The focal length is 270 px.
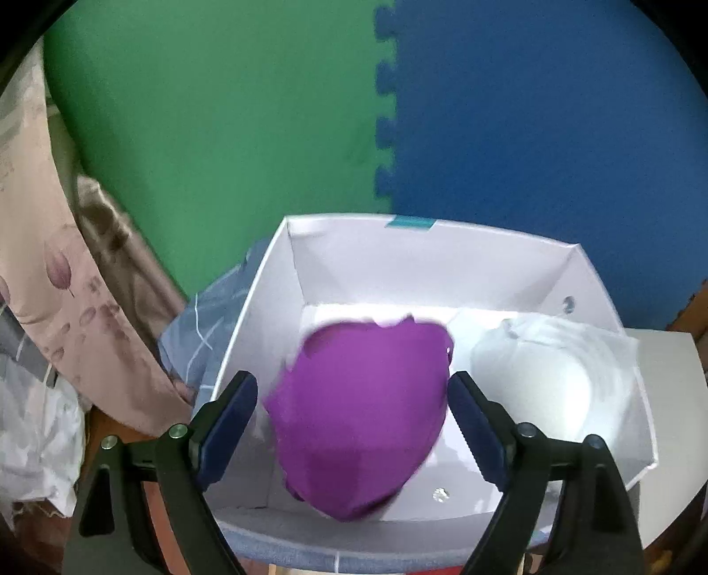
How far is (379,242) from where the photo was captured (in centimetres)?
24.1

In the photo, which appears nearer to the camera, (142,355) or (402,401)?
(402,401)

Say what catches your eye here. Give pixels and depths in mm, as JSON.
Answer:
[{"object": "white box", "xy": [398, 261], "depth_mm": 256}, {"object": "white garment", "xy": [544, 367], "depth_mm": 185}, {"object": "purple underwear", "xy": [359, 412], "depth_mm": 109}]

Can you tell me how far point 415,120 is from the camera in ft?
0.920

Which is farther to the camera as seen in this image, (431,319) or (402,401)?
(431,319)

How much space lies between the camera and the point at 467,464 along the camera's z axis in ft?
0.639

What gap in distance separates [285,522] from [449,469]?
0.143 meters

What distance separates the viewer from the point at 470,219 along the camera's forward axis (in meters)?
0.373

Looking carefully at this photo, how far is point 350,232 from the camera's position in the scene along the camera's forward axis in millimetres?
236

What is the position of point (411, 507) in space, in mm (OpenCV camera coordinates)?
(49, 171, 173)

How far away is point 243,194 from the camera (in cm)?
39.9

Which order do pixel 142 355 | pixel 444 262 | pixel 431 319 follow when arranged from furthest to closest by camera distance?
pixel 142 355
pixel 431 319
pixel 444 262

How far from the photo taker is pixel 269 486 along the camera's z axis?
187 millimetres

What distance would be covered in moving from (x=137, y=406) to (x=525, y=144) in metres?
0.901

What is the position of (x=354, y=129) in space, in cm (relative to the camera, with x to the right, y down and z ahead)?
(0.2, -22.2, 30.5)

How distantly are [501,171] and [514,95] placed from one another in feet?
0.375

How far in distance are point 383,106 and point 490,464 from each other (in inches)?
14.08

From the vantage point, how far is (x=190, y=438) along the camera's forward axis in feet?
0.209
